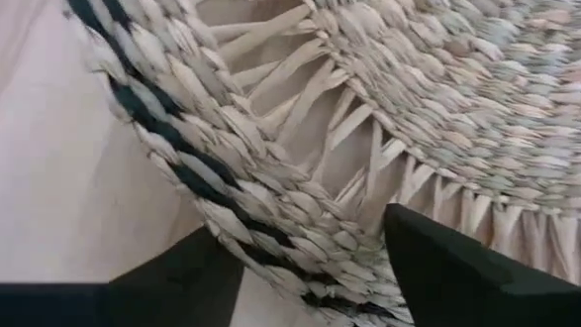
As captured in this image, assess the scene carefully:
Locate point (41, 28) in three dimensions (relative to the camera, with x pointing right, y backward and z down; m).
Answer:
(-0.083, -0.105, -0.045)

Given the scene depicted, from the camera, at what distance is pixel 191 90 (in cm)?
8.2

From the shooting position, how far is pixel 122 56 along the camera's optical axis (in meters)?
0.078

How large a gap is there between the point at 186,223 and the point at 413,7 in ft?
0.356

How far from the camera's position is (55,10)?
10.6 centimetres

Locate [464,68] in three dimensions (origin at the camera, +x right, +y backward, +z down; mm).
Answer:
(65, -120, -35)

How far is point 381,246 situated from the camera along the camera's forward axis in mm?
107

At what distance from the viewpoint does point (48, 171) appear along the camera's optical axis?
0.101m

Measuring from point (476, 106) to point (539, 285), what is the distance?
0.263 feet

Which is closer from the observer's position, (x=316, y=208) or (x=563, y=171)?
(x=316, y=208)

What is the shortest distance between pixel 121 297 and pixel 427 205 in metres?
0.106

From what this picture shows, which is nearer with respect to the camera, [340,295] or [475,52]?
[340,295]

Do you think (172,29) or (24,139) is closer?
(172,29)

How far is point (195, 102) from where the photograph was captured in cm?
8.2

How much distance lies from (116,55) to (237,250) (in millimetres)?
57

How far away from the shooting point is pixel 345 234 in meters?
0.101

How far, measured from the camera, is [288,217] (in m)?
0.092

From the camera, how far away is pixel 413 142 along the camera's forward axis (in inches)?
4.56

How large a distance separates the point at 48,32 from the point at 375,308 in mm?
141

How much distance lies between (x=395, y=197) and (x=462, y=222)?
28 mm

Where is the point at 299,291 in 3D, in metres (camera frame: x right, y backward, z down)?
(0.003, -0.096, 0.038)
